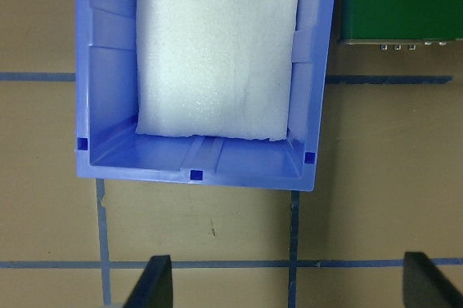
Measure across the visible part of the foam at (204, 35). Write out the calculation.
Actual span ~ 16.1 cm
Endpoints: (137, 35), (292, 35)
Span in pixels = 292 - 137 = 155 px
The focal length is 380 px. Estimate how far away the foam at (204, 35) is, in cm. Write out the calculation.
Distance from the camera = focal length * actual span / span in pixels = 380 * 16.1 / 155 = 39.5 cm
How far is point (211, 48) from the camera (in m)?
0.396
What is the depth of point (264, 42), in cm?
39.7
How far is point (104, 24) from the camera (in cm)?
31.8
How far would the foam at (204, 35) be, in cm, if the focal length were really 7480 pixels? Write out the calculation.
Distance from the camera = focal length * actual span / span in pixels = 7480 * 16.1 / 155 = 777.0 cm
